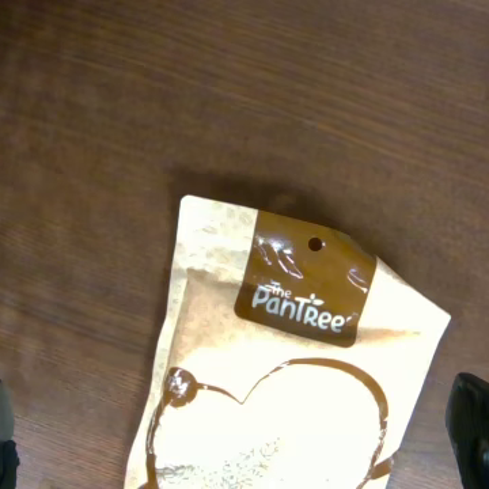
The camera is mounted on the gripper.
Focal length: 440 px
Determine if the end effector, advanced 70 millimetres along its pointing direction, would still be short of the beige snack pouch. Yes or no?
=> yes
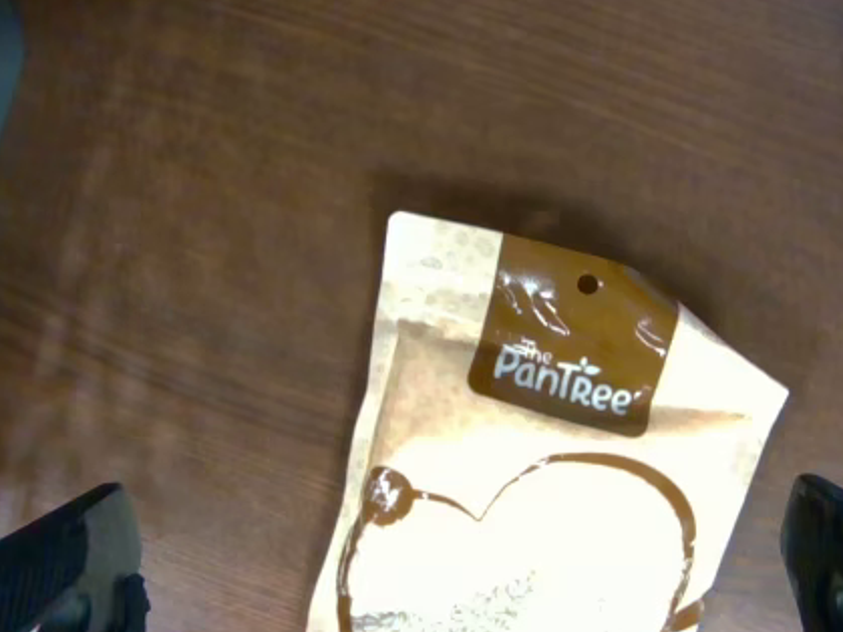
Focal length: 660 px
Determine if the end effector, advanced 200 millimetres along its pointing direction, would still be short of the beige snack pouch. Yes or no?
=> no
